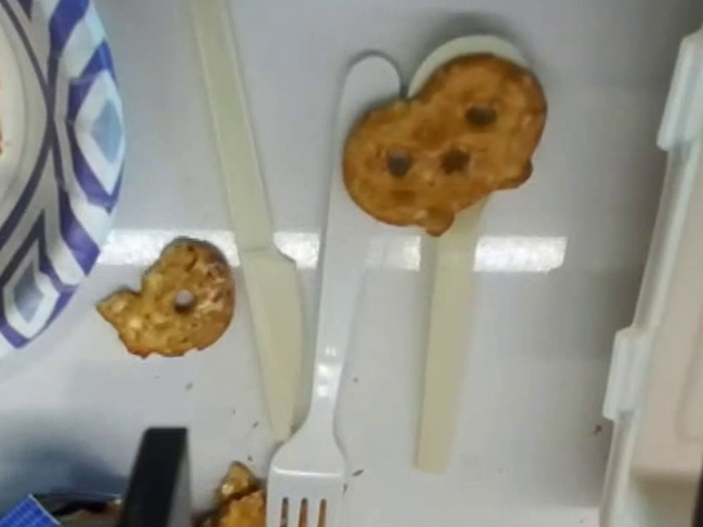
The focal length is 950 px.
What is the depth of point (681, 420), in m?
0.332
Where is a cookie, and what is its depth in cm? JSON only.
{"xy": [442, 146], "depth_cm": 27.6}
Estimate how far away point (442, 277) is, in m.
0.302
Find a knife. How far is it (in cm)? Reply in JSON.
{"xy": [270, 269], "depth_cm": 29.5}
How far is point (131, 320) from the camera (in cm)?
29.5
